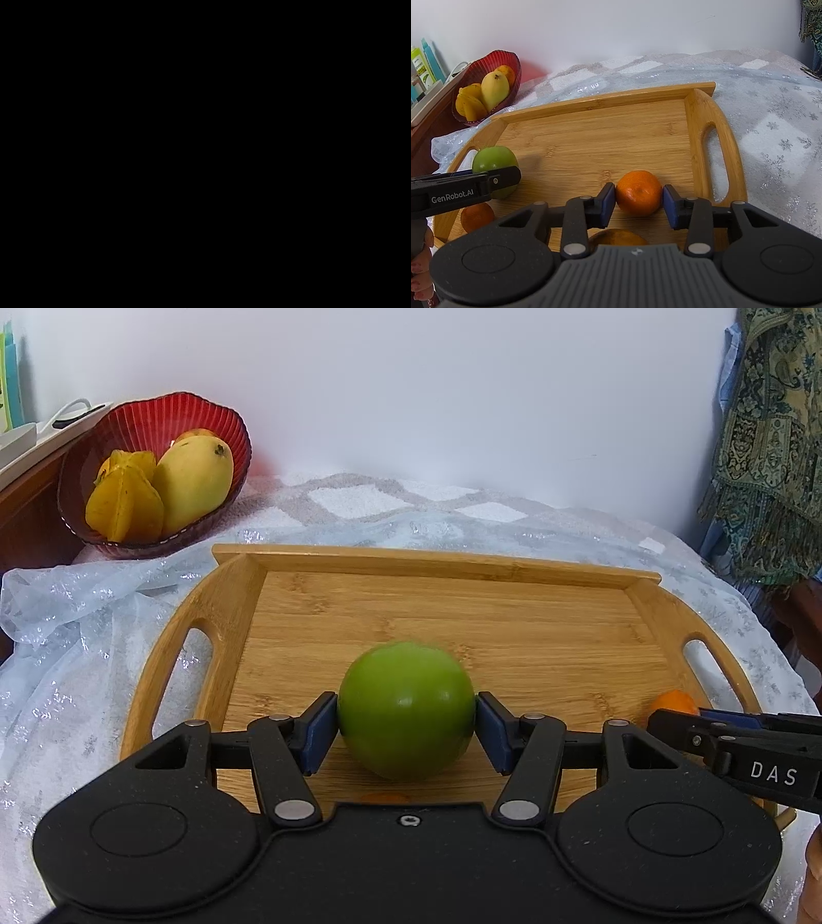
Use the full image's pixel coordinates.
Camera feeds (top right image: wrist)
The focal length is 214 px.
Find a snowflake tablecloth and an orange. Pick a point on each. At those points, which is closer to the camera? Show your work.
Snowflake tablecloth: at (798, 154), depth ≈ 18.2 cm
Orange: at (639, 192), depth ≈ 13.5 cm
Depths: 13.5 < 18.2
Answer: orange
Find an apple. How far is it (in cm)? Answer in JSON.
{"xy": [494, 161], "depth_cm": 18.6}
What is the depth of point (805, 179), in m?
0.160
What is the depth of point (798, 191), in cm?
15.4
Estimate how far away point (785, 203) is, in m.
0.149
